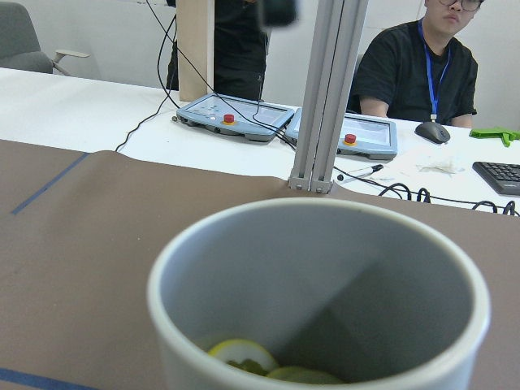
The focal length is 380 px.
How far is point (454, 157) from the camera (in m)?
1.012
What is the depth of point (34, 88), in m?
1.225
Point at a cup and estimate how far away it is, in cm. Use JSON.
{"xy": [351, 290], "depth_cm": 18.9}
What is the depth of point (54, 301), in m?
0.397
